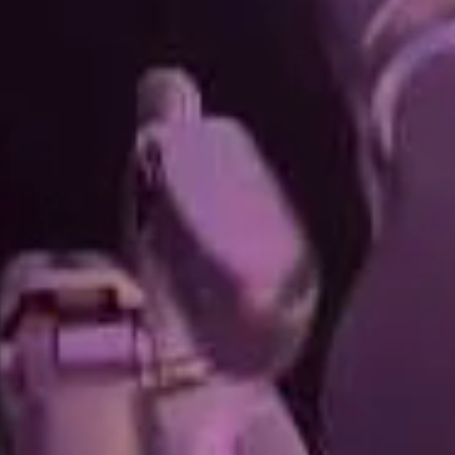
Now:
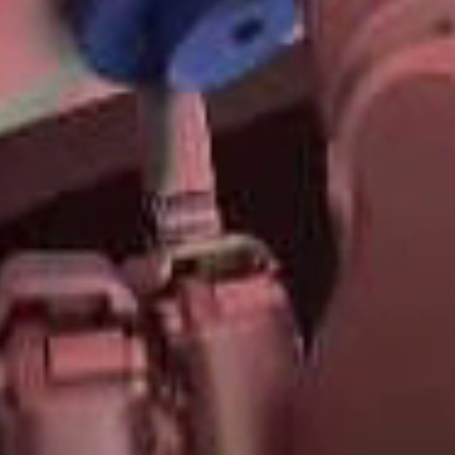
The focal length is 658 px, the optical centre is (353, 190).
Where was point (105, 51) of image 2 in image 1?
out of view
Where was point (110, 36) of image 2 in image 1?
out of view
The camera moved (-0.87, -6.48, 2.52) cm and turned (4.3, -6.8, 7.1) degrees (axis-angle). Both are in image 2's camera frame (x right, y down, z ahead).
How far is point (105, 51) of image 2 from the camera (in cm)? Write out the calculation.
Match in image 1: out of view, so can't triangulate
Depth ~ 12.0 cm
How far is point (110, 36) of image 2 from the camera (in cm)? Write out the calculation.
Match in image 1: out of view, so can't triangulate
Depth ~ 11.7 cm
